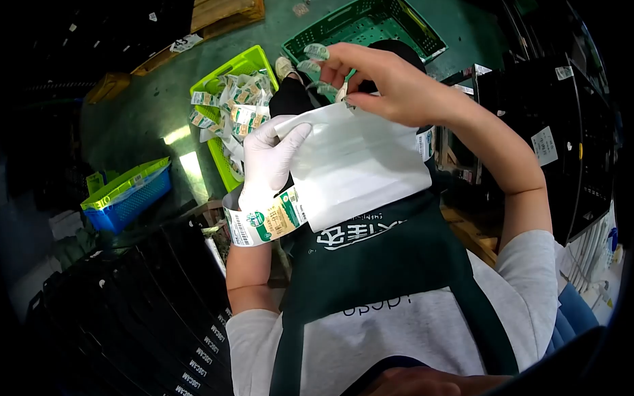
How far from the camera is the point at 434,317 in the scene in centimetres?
15.8

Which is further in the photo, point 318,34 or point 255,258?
point 318,34

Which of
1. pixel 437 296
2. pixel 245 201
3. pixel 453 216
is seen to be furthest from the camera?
pixel 453 216

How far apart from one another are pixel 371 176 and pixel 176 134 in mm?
1224

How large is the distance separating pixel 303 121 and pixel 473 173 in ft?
2.05

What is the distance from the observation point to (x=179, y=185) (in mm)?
1110

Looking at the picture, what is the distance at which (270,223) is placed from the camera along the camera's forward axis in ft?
0.94

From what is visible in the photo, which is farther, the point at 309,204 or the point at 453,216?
the point at 453,216

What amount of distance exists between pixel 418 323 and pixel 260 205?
0.24 metres

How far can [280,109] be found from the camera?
535 millimetres

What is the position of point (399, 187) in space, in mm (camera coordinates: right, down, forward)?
(128, -15, 306)

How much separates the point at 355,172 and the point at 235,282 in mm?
275

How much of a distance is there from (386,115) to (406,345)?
226 mm

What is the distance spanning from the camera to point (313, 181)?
0.992 ft

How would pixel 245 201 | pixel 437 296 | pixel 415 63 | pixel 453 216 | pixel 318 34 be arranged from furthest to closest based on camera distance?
pixel 453 216, pixel 318 34, pixel 415 63, pixel 245 201, pixel 437 296

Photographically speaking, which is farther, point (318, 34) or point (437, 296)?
point (318, 34)

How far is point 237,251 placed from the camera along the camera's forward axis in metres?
0.31

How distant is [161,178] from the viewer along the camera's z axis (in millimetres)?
991

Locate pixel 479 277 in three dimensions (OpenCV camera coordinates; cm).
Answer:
(18.2, 8.9, 16.8)

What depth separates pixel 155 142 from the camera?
1.05m

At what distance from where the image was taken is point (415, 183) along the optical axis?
304mm

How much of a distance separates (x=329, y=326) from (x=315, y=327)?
17 mm

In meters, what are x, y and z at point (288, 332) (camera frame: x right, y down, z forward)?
(-0.034, 0.164, 0.215)
